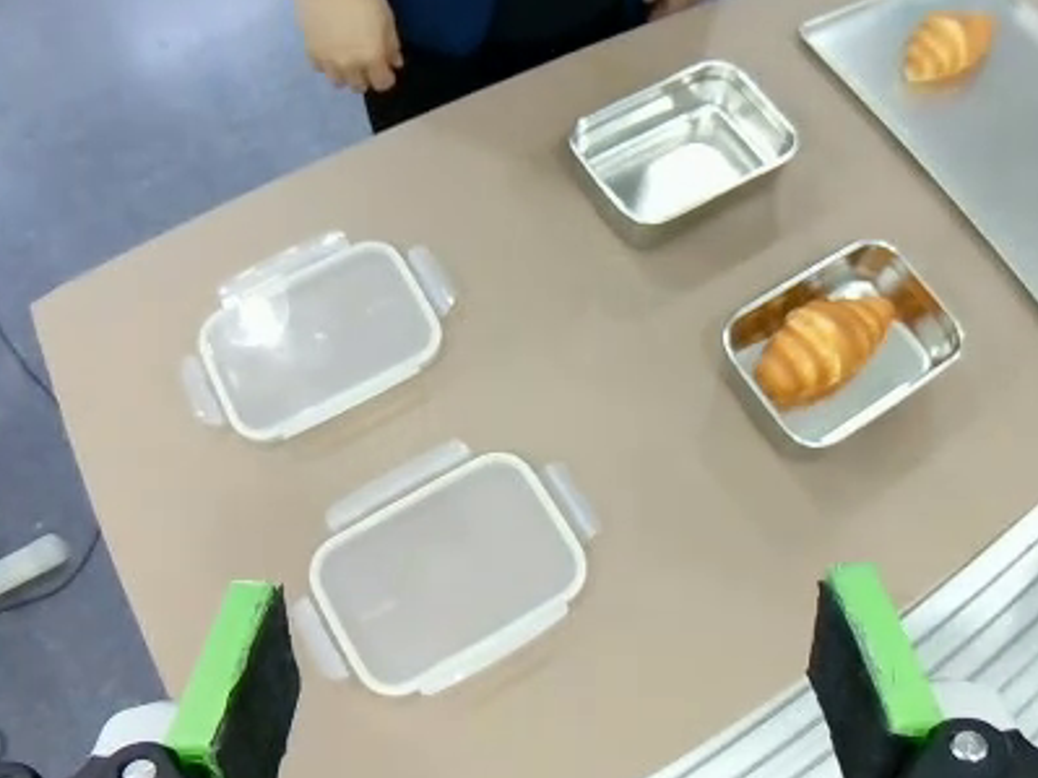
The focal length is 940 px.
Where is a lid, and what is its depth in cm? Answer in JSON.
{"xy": [459, 571], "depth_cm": 68.1}
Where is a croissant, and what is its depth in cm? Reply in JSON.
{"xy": [823, 342], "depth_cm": 72.4}
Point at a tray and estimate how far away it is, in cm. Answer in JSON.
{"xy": [1036, 152], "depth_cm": 88.5}
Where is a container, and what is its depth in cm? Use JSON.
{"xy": [927, 342], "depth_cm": 74.9}
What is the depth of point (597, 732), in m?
0.631
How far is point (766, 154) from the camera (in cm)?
83.7
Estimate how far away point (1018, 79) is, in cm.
93.1
